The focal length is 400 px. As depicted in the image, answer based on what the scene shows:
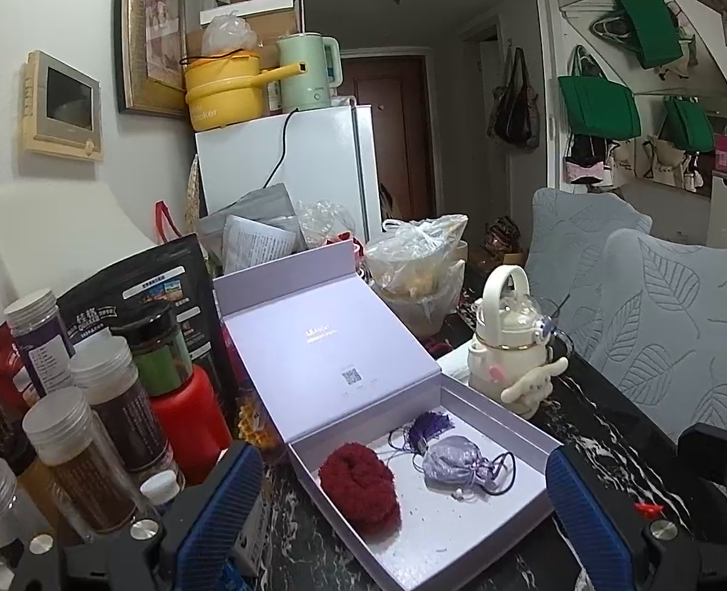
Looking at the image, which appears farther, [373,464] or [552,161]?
[552,161]

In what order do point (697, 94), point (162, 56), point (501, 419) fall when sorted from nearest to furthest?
point (501, 419), point (162, 56), point (697, 94)

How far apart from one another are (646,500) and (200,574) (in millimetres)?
451

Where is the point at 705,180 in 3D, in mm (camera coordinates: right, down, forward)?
(2165, -823, 1824)

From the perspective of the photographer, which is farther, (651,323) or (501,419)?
(651,323)

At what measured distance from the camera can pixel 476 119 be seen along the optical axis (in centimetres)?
299.9

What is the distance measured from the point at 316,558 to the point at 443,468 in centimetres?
16.3

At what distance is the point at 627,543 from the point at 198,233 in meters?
0.78

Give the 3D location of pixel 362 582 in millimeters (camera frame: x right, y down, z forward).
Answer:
(-7, 261, 302)

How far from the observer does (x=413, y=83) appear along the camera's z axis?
12.068 feet

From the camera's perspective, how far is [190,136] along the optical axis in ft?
3.93

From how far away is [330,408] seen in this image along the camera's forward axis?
0.45 metres

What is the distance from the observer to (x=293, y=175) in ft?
3.63

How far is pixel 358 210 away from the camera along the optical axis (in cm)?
118.6

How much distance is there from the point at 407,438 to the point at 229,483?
0.42 m

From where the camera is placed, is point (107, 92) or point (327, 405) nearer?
point (327, 405)

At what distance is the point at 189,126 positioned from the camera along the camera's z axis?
3.904 feet

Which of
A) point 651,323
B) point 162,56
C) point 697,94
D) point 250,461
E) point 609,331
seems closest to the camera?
point 250,461

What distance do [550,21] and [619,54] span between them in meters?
0.51

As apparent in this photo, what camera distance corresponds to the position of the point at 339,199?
116.1cm

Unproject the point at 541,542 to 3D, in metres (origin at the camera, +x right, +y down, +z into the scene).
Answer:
(0.170, 0.236, 0.307)

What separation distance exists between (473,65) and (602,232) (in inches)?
105.06

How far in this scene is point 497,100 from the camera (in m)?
2.32
